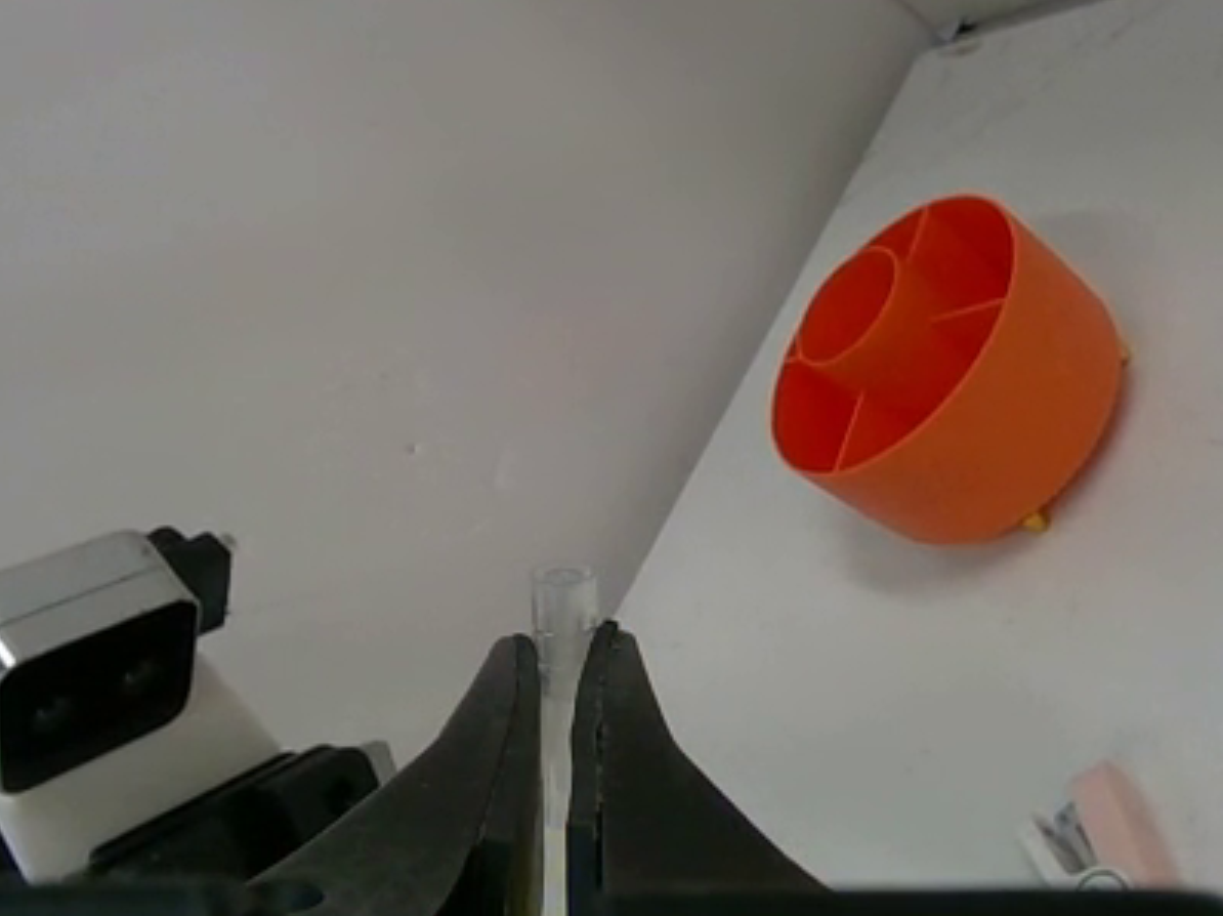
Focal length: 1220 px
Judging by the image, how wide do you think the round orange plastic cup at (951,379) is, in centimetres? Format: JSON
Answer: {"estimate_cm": 14.3}
